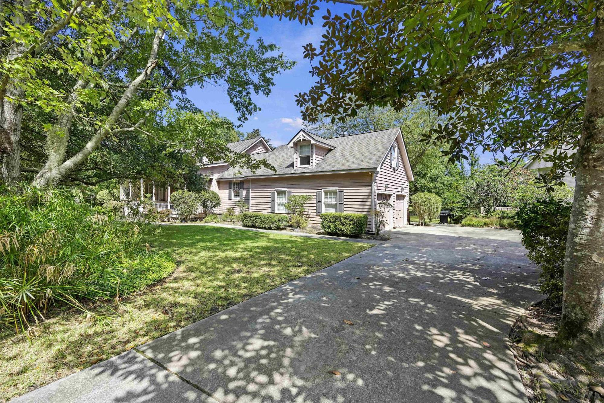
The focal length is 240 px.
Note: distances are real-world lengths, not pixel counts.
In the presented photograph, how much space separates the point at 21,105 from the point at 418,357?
8844 mm

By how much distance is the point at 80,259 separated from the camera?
3490 mm

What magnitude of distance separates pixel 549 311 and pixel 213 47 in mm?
11948

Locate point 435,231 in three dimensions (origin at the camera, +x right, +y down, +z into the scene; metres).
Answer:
(7.16, 1.64, 12.75)

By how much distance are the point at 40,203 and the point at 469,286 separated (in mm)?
7764

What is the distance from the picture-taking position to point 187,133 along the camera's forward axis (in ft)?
26.8

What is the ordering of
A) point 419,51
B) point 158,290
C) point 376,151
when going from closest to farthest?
point 419,51, point 158,290, point 376,151

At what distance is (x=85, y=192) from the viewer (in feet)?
22.1

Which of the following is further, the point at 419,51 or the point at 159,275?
the point at 159,275

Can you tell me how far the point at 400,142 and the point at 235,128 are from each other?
9430 millimetres

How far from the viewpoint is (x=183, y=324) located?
305cm

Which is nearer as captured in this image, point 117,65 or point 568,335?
point 568,335

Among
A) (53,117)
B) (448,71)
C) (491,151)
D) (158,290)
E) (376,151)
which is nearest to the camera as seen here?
(448,71)

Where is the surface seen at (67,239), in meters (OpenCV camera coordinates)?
(-3.49, 0.57, 3.54)

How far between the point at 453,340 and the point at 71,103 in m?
8.39

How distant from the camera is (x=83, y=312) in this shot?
335 centimetres

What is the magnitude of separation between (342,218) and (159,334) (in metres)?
8.95

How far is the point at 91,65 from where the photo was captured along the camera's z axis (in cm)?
852

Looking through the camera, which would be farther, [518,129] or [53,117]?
[53,117]

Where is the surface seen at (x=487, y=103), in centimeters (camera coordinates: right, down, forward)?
(281, -149, 361)

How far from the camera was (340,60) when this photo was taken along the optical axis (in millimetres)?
3266

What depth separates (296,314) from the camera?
3.36 meters

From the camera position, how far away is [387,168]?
12711 millimetres
